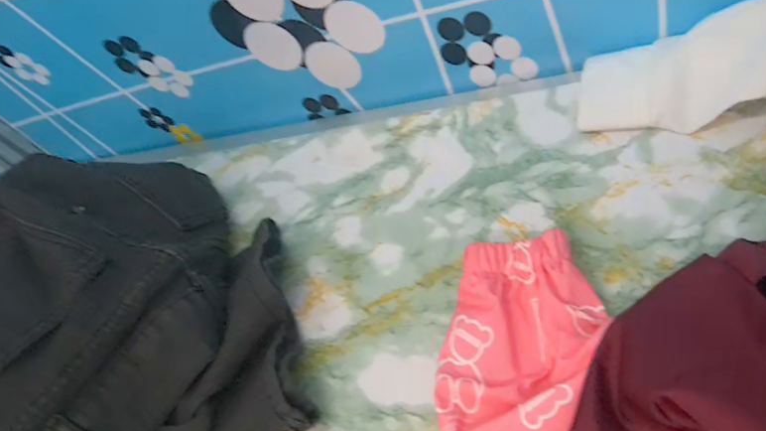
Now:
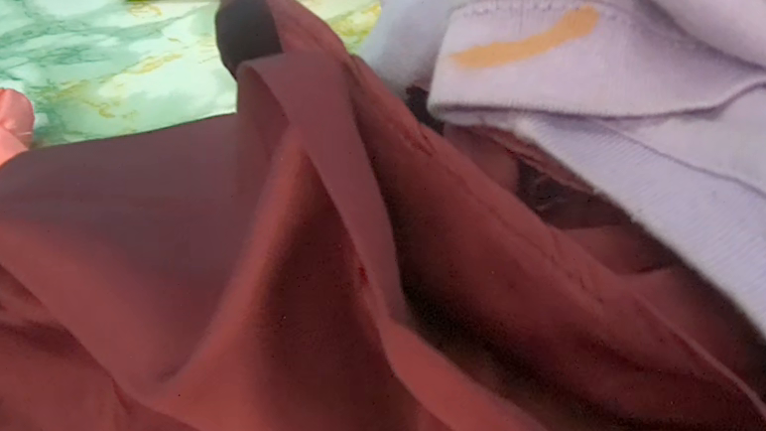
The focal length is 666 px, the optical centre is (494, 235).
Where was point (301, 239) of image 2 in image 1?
out of view
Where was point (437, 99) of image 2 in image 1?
out of view
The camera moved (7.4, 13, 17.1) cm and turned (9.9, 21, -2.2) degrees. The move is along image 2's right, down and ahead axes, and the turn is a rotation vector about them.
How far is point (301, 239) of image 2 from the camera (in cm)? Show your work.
Same point in image 1: out of view, so can't triangulate
Depth by eye ≈ 11.8 cm
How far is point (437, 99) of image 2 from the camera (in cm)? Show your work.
Same point in image 1: out of view, so can't triangulate
Depth by eye ≈ 13.4 cm
